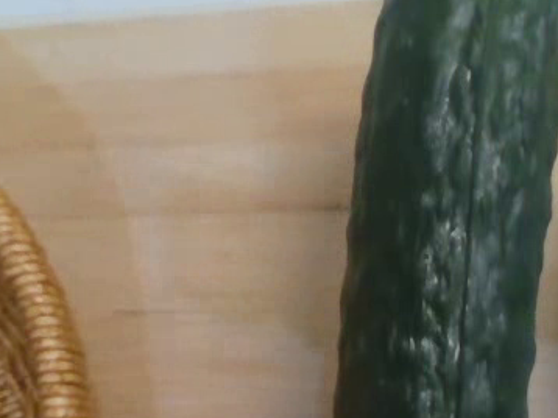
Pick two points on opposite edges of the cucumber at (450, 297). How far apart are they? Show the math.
Real size: about 3.2 cm
Edge pixels: (343, 288), (534, 305)
Size in the image = sqrt((534 - 343)^2 + (305 - 288)^2) = 192 px
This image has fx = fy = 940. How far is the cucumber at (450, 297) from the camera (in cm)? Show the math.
Distance = focal length * real size / size in the image = 940 * 3.2 / 192 = 15.7 cm
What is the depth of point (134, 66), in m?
0.310
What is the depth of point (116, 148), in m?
0.307
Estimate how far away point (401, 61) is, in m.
0.161
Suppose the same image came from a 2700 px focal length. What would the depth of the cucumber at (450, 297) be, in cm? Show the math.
Distance = focal length * real size / size in the image = 2700 * 3.2 / 192 = 45.0 cm
